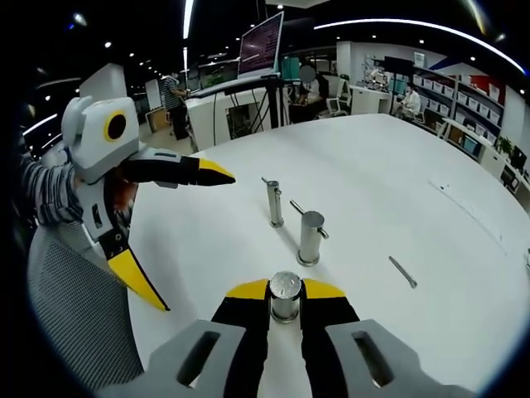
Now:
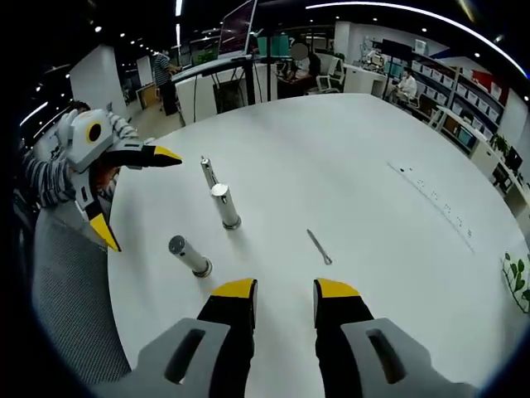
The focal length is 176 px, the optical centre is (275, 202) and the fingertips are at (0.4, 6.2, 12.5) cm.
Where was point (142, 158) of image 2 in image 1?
[180, 173]
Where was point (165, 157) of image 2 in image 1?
[213, 174]
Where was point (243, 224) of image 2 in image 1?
[323, 259]
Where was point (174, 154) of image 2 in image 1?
[225, 170]
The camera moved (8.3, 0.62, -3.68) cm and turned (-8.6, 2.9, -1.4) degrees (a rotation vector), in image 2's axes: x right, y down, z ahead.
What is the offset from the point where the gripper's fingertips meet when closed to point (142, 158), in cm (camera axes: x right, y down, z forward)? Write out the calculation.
In image 1: (180, 173)
Lens distortion: too large to triangulate
Depth: about 19.7 cm
Right of the camera: about -19.4 cm
Down from the camera: about -6.4 cm
Offset = (right, down, depth) - fingertips = (-19.4, -6.4, 19.7) - (0.4, 6.2, 12.5) = (-19.8, -12.6, 7.2) cm
Is that point where the fingertips would close? no
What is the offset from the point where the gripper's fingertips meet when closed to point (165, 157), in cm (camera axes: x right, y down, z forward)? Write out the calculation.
In image 1: (213, 174)
Lens distortion: too large to triangulate
Depth: about 21.5 cm
Right of the camera: about -16.2 cm
Down from the camera: about -6.6 cm
Offset = (right, down, depth) - fingertips = (-16.2, -6.6, 21.5) - (0.4, 6.2, 12.5) = (-16.6, -12.8, 9.0) cm
Is that point where the fingertips would close? no
